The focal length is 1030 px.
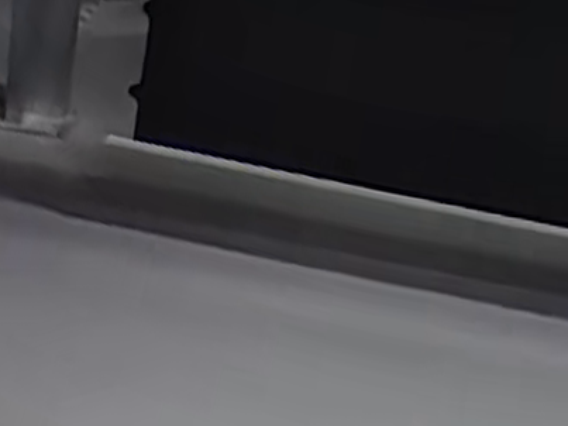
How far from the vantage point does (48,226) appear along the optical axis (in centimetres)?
257.2

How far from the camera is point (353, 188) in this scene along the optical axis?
8.666ft

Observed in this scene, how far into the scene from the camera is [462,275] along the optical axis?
2.824 metres

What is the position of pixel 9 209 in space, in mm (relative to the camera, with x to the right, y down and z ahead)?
(-706, -8, 2600)

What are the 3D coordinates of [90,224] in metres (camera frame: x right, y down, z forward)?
(-0.488, 0.031, 2.576)

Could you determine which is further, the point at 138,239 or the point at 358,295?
the point at 138,239

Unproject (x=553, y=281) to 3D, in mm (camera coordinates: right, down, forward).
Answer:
(708, 179, 2781)

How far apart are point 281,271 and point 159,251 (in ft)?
1.172

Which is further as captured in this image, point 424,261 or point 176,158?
point 424,261

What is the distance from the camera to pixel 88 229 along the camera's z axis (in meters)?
2.555

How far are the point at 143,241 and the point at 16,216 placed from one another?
34.6 centimetres

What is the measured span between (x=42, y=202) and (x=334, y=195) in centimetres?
75.5

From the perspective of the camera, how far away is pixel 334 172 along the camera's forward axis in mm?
2500

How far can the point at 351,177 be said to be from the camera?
255.4 cm

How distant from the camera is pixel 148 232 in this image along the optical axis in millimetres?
2729

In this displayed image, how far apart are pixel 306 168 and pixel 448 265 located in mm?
574

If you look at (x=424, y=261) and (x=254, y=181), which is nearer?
(x=254, y=181)

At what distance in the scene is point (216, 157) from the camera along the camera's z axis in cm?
243.1

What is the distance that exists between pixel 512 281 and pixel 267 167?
2.587 ft

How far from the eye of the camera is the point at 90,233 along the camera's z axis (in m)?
2.545

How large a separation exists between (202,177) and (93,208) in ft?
0.985
